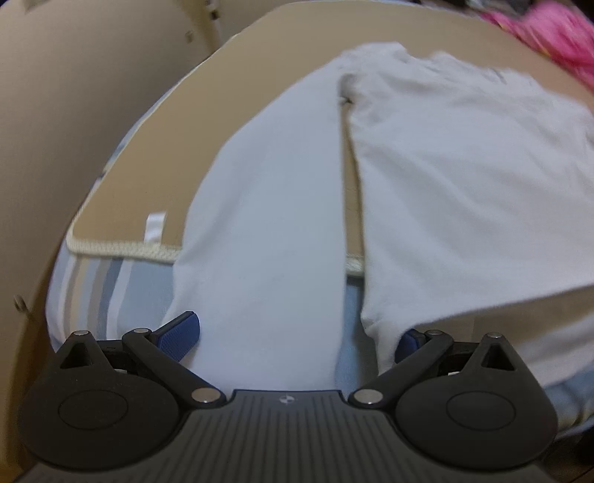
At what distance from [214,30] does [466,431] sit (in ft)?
7.809

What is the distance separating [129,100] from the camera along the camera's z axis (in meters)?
1.260

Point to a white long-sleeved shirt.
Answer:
(464, 178)

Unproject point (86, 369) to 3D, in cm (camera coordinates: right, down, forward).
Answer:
(-5.7, 3.4, 5.7)

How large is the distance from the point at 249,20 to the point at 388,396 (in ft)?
7.728

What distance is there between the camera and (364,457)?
0.129 ft

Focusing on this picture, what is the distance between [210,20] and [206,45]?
25.0 cm

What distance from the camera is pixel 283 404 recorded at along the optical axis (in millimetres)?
57

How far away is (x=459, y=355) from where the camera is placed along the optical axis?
0.268 feet

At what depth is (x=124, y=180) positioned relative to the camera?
11.12 inches

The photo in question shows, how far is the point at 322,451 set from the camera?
0.138ft

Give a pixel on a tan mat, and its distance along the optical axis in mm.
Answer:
(178, 156), 286 mm

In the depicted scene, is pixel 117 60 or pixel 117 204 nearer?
pixel 117 204

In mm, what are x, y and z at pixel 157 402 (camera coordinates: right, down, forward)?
(-31, 36, 52)

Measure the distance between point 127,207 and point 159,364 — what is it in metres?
0.239

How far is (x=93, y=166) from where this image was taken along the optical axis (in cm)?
115.7

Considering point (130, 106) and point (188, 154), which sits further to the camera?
point (130, 106)

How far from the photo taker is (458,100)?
26.9 cm

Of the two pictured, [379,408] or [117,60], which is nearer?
[379,408]
